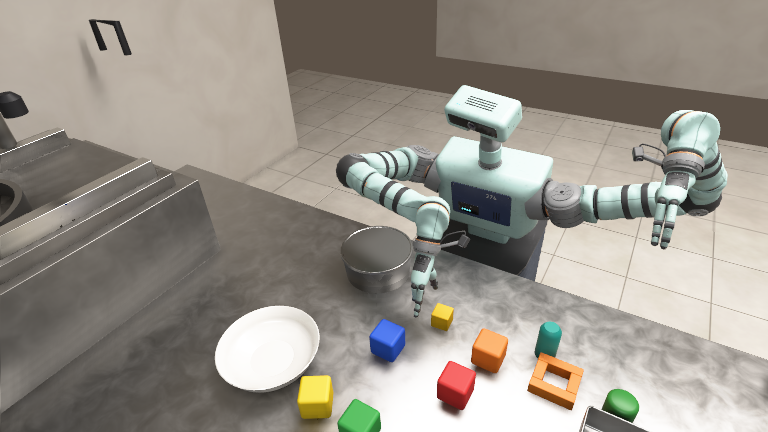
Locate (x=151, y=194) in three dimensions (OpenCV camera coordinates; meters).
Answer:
(-0.620, -0.057, 1.210)

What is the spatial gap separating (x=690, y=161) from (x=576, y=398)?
0.535 m

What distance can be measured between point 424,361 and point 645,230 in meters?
2.367

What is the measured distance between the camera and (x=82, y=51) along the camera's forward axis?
231.7 cm

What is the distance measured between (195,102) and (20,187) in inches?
74.48

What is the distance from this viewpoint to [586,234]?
283.8 centimetres

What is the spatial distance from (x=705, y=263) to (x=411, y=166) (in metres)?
2.166

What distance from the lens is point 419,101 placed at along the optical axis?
15.473 ft

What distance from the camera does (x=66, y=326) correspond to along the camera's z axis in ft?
3.540

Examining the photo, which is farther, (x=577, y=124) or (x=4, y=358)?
(x=577, y=124)

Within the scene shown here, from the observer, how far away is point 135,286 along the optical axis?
1.210 m

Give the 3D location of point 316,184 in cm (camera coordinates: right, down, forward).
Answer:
(-51.5, -24.1, 346.4)

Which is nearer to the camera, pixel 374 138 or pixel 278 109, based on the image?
pixel 278 109

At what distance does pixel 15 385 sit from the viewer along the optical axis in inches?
40.00

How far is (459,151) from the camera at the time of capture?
54.87 inches

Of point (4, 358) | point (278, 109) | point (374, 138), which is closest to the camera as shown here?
point (4, 358)

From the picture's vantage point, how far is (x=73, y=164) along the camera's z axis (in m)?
1.312

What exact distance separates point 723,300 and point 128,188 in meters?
2.743

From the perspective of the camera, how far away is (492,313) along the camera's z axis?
46.45 inches

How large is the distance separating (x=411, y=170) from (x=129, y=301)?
2.821ft

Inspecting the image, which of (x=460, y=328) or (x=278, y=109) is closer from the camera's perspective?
(x=460, y=328)

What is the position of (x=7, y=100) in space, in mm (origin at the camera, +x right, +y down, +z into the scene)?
(-930, -285, 1120)

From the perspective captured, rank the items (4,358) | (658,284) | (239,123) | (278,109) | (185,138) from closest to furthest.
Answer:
(4,358), (658,284), (185,138), (239,123), (278,109)
